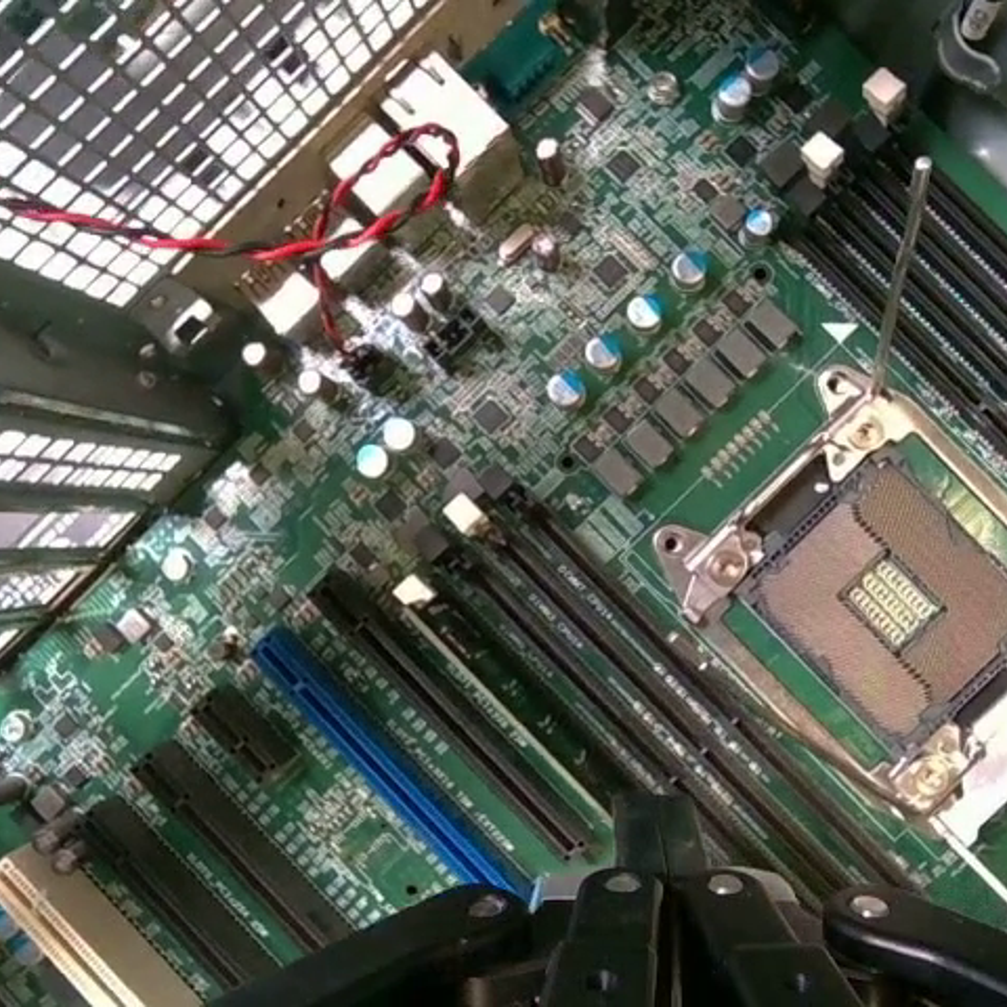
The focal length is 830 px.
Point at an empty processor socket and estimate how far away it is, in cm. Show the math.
Location: (896, 617)
Endpoints: (809, 518), (978, 690)
Size in pixels = √((978 − 809)² + (690 − 518)²) = 241 px
True size ≈ 5.8 cm
Depth = focal length × true size ÷ size in pixels = 830 × 5.8 ÷ 241 = 20.0 cm
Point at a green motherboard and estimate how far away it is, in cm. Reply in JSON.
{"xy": [615, 380], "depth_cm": 20.5}
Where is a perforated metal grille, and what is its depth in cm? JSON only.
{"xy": [154, 105], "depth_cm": 13.6}
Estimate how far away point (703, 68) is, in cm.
20.5
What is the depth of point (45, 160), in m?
0.13
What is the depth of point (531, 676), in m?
0.20
